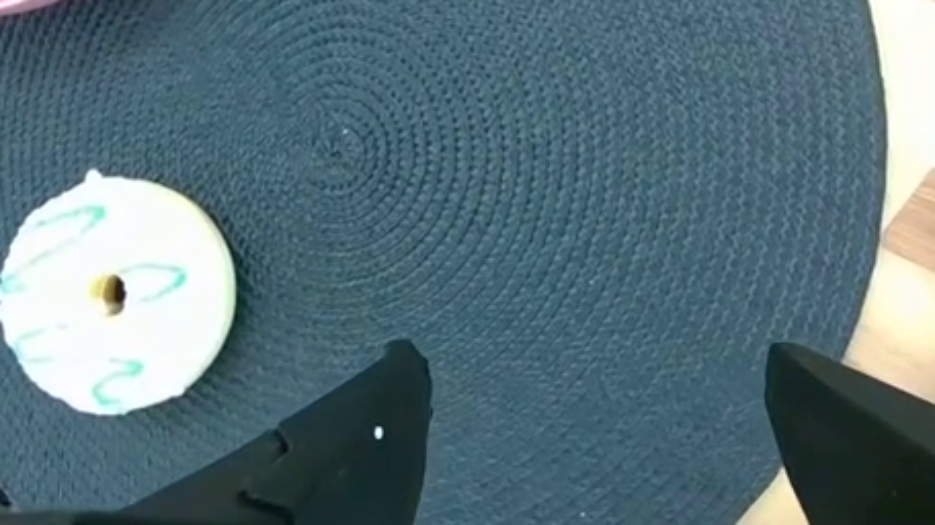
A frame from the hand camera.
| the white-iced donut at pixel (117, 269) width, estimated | 81 mm. |
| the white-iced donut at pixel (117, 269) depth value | 227 mm. |
